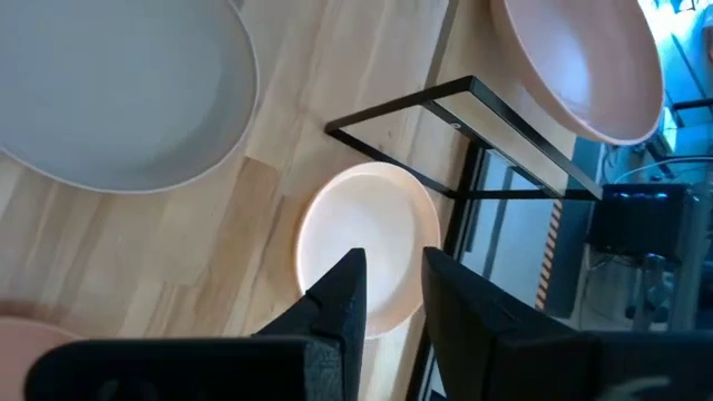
Which way, and how far, should the hand shift sideways to be centered on the off-white plate at pixel [370, 213]? Answer in cm.
Answer: 0.3 centimetres to the left
From the wrist camera view, how far is the beige plate at pixel [577, 43] from the fingertips? Answer in cm.
Answer: approx. 32.0 centimetres
Along the approach vector, what's the offset from the TCP to the off-white plate at pixel [370, 213]? Answer in cm.
Answer: approx. 27.4 centimetres
